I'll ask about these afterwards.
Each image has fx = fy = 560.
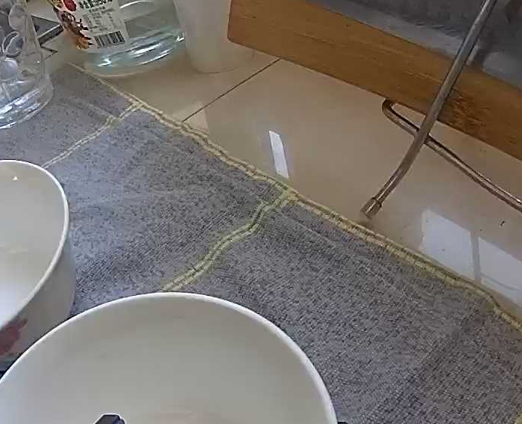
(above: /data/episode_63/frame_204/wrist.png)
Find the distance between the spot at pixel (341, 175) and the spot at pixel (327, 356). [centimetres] 10.9 centimetres
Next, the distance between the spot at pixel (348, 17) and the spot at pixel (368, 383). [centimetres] 15.7 centimetres
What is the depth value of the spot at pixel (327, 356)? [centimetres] 21.6 centimetres
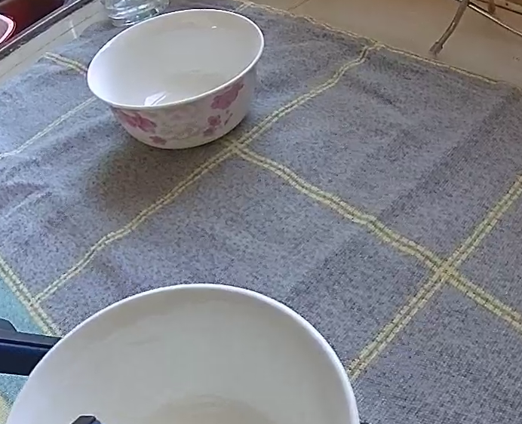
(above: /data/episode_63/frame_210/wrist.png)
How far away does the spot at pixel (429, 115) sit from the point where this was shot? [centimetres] 34.8 centimetres
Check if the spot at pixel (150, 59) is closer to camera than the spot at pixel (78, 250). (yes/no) no
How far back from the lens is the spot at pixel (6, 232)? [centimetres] 33.3 centimetres
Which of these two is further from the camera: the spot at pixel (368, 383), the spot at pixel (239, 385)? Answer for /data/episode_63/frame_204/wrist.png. the spot at pixel (368, 383)
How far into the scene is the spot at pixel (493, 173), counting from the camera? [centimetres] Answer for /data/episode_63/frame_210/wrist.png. 30.5 centimetres
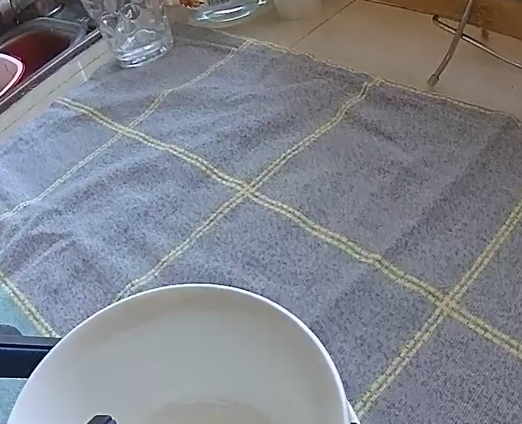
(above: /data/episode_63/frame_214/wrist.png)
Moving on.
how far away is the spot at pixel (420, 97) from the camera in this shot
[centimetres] 40.8 centimetres
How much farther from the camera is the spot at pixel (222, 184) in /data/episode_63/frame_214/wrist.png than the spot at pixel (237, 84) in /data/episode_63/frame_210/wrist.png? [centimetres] 7.0 centimetres
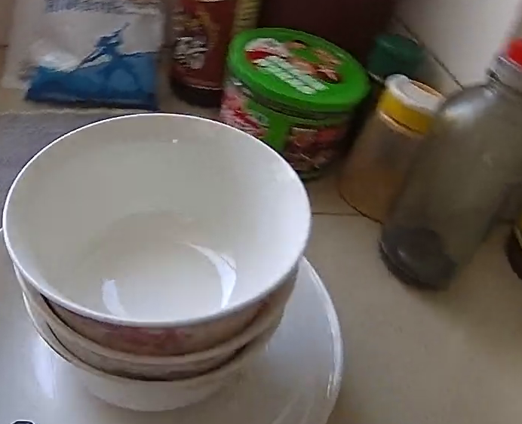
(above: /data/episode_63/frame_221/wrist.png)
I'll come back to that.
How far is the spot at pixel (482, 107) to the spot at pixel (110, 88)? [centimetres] 28.3 centimetres
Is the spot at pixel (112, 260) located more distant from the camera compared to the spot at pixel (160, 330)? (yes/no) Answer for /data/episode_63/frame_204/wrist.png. yes
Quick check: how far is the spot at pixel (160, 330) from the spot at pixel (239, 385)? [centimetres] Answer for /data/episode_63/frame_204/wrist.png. 2.8 centimetres
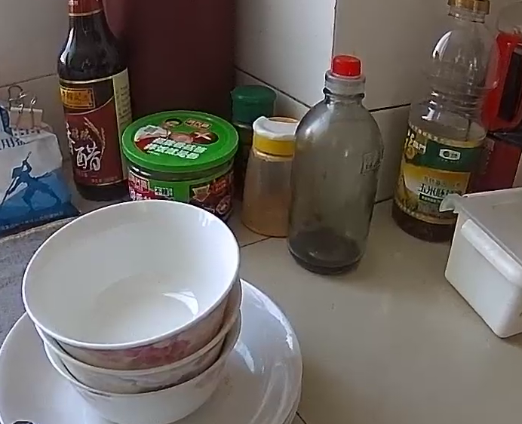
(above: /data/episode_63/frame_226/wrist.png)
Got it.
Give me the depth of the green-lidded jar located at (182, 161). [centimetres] 46.4 centimetres
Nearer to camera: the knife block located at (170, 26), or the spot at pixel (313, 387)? the spot at pixel (313, 387)
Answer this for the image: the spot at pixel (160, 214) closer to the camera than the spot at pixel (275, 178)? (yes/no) yes
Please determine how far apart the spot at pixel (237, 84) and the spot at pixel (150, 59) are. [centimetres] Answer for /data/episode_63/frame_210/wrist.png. 9.5 centimetres
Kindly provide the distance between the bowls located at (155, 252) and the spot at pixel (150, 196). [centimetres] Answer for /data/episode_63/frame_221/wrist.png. 2.4 centimetres
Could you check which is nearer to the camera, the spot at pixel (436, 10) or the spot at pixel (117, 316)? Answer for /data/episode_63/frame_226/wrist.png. the spot at pixel (117, 316)
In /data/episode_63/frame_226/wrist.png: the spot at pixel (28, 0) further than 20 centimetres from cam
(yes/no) yes
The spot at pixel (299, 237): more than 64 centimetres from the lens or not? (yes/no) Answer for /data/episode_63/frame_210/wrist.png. no
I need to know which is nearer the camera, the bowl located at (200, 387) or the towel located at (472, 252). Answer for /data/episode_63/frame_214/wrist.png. the bowl
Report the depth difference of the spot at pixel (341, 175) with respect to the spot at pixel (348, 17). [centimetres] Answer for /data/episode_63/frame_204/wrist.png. 5.1 centimetres
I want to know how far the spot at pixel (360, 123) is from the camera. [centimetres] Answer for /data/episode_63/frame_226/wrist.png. 40.5 centimetres
